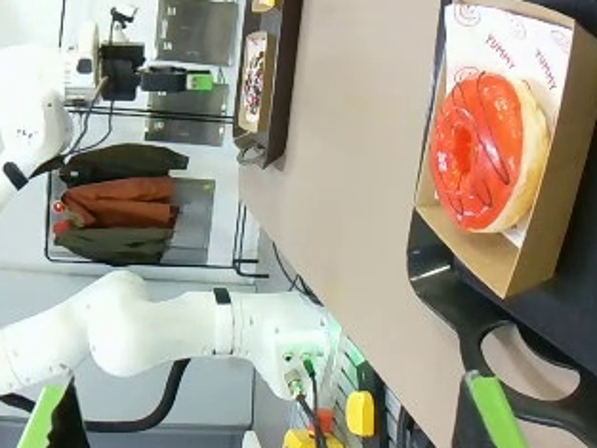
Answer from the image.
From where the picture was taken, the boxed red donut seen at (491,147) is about 35.8 cm away.
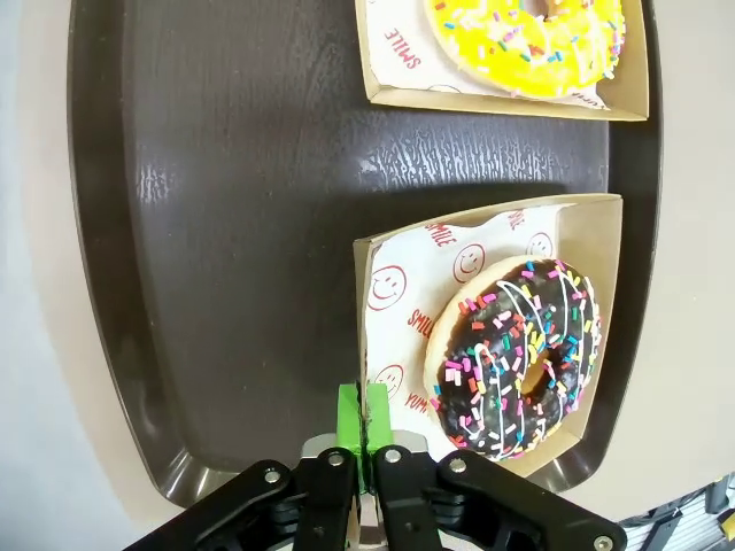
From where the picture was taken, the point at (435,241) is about 14.9 cm away.
